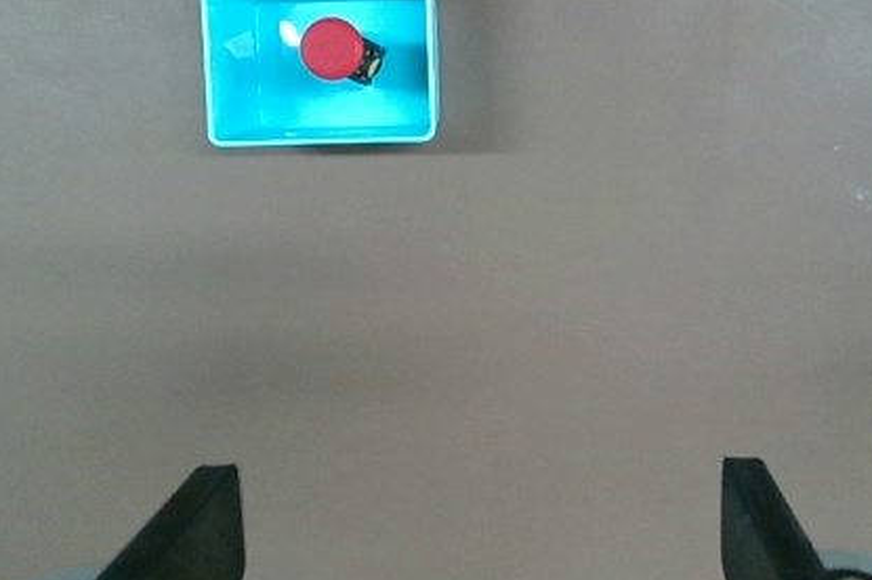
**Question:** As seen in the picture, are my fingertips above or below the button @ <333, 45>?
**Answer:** In the picture, the fingertips are below the button @ <333, 45>.

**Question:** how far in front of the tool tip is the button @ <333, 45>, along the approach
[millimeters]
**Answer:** Approx. 344 mm.

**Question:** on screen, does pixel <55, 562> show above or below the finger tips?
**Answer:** In the picture, pixel <55, 562> is below the finger tips.

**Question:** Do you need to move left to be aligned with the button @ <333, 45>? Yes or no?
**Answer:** yes

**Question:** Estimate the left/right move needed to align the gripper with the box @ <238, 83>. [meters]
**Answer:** 0.192 m to the left, approximately.

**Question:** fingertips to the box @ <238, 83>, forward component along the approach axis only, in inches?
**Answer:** Around 15.4 in to go.

